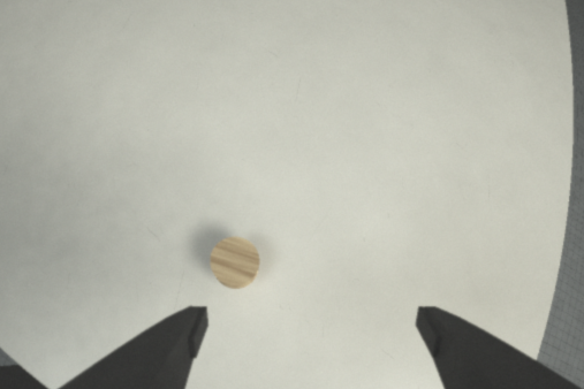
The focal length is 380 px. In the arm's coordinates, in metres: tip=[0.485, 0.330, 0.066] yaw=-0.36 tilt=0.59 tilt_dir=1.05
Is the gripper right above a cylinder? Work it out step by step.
Cylinder: pixel (235, 262)
Where the gripper would land: (285, 323)
Gap right in the image ≈ -0.037 m
Gap up in the image ≈ 0.038 m
Image right, in the arm's axes = (cos(yaw), sin(yaw)) = (cos(-0.36), sin(-0.36)) = (0.936, -0.352)
Image up, in the arm's axes = (-sin(yaw), cos(yaw)) = (0.352, 0.936)
Move = gap right · image right + gap up · image up = -0.037 · (0.936, -0.352) + 0.038 · (0.352, 0.936) = (-0.021, 0.049) m
Goal = tip + move = (0.485, 0.330) + (-0.021, 0.049) = (0.464, 0.379) m
Length of the move = √((-0.021)² + 0.049²) = 0.053 m
Lined up (within 0.02 m)? 0.053 ≥ 0.02, so no
